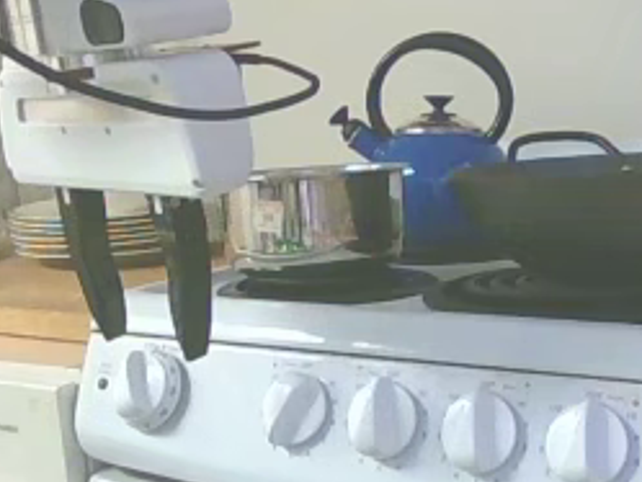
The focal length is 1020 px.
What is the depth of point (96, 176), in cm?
57.8
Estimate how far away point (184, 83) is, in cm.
50.7
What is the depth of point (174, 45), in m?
0.52
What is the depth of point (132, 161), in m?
0.55
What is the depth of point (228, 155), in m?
0.52
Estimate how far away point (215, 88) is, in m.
0.52
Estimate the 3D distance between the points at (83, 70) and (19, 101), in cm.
9.1
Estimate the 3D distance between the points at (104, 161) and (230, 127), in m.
0.09
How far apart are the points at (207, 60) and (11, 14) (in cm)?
11.6
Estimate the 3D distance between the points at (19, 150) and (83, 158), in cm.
7.0
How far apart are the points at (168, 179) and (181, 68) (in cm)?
6.1
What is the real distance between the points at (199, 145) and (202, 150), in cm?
0.3
